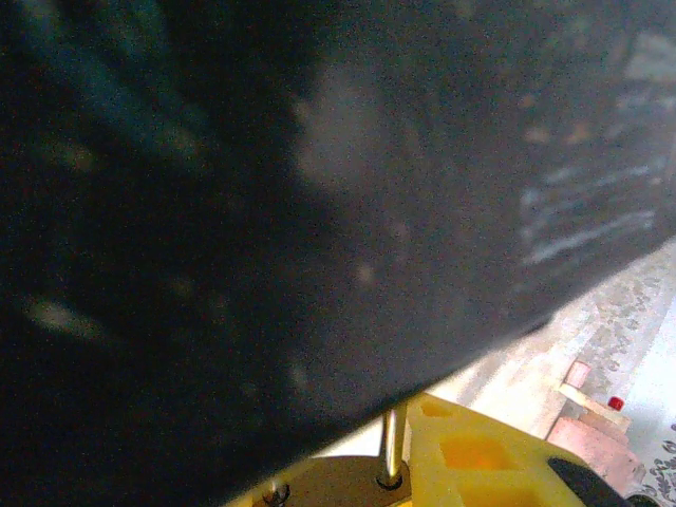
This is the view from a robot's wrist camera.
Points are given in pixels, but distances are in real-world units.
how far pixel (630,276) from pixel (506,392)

16.6 cm

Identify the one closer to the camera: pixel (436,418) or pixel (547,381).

pixel (436,418)

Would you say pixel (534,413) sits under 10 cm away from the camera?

no

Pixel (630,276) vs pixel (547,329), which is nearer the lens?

pixel (547,329)

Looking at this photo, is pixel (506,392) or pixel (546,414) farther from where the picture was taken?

pixel (546,414)

